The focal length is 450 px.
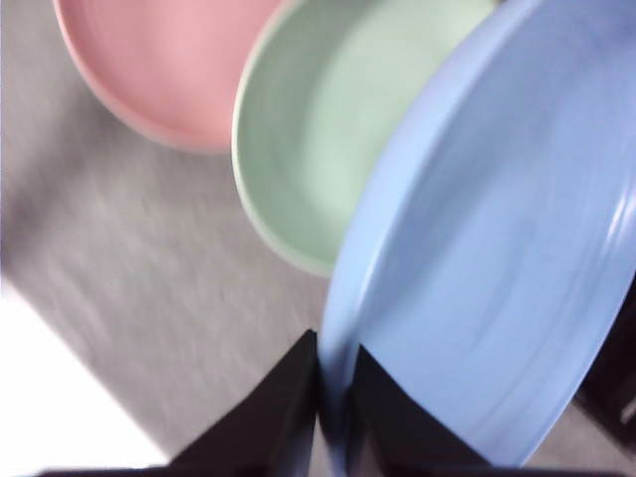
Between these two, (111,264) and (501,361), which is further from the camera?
(111,264)

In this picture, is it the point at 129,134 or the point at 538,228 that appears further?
the point at 129,134

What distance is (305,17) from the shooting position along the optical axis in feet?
0.76

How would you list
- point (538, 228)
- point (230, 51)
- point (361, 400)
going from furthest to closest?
point (230, 51) > point (538, 228) > point (361, 400)

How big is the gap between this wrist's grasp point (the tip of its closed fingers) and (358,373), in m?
0.03

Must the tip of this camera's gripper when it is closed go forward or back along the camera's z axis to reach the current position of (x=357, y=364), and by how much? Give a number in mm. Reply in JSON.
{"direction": "back", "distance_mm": 25}

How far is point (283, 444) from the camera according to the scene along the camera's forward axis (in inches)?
2.88

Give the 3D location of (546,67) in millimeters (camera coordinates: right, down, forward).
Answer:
(63, -48, 128)

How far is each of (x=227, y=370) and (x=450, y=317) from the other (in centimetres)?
26.3

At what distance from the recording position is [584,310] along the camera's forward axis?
199mm

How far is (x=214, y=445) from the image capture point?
0.07 m

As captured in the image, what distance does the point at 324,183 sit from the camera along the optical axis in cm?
29.5

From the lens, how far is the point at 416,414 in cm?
7.9

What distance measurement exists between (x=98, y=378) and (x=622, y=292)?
0.41 meters

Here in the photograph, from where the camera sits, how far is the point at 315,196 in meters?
0.29

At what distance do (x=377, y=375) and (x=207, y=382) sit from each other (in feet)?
1.06

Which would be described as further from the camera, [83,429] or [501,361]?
[83,429]

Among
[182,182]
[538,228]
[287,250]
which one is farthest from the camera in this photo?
[182,182]

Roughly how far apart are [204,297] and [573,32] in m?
0.33

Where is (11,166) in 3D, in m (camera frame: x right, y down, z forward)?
(-0.312, -0.070, 0.446)

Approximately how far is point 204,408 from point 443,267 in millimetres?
304

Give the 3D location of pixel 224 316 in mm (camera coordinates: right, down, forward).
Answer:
(-86, 67, 380)

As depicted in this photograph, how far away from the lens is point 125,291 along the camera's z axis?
0.41 meters

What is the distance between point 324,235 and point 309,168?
4.6cm

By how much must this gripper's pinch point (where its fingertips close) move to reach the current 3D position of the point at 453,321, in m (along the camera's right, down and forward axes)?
(0.046, 0.001, 0.041)

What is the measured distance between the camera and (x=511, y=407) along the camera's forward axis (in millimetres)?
187

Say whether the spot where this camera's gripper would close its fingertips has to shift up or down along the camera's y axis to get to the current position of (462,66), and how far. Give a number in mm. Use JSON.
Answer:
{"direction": "up", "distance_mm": 67}
